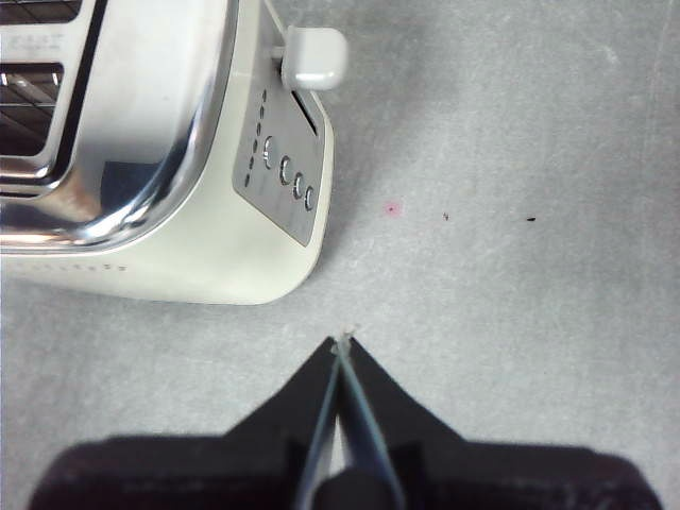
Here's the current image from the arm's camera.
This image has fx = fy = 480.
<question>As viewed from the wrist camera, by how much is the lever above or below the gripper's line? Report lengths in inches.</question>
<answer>The lever is 3.0 inches up.</answer>
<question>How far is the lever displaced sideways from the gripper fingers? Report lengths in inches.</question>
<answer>Roughly 0.6 inches left for the lever.</answer>
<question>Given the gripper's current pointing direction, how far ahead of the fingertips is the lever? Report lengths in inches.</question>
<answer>Around 4.4 inches to go.</answer>
